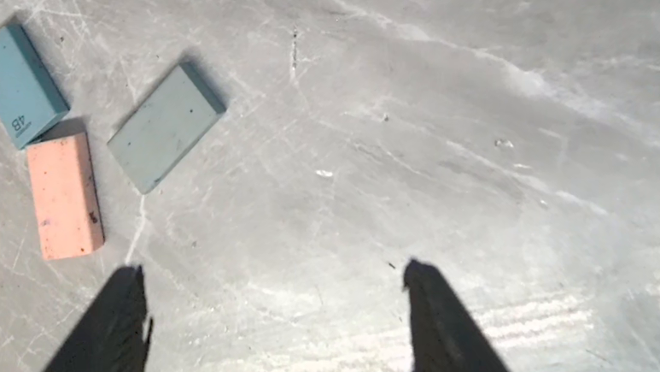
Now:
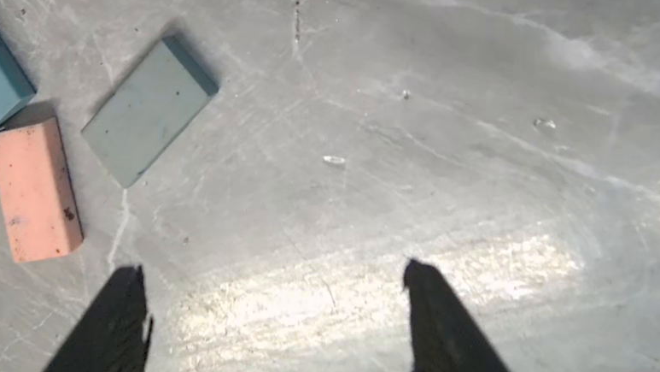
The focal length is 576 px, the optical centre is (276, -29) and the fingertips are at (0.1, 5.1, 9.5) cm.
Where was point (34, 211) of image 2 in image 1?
[63, 214]
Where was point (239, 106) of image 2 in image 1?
[243, 125]
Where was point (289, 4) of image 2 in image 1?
[287, 37]
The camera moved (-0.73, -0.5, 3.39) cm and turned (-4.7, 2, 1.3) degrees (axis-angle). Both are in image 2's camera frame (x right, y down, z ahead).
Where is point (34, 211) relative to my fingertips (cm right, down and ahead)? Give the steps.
In image 1: (63, 214)
Lens distortion: small, but non-square pixels can throw off triangulation
Estimated depth ~ 20.5 cm
Right of the camera ~ -8.6 cm
Down from the camera ~ 8.0 cm
Offset = (right, down, depth) - fingertips = (-8.6, 8.0, 20.5) - (0.1, 5.1, 9.5) = (-8.7, 2.9, 11.0) cm
Is that point where the fingertips would close? no
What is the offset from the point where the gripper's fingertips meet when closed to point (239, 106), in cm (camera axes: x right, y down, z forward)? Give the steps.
In image 1: (243, 125)
Lens distortion: small, but non-square pixels can throw off triangulation
Estimated depth ~ 19.5 cm
Right of the camera ~ -1.3 cm
Down from the camera ~ 4.3 cm
Offset = (right, down, depth) - fingertips = (-1.3, 4.3, 19.5) - (0.1, 5.1, 9.5) = (-1.4, -0.8, 10.0) cm
Is that point where the fingertips would close? no
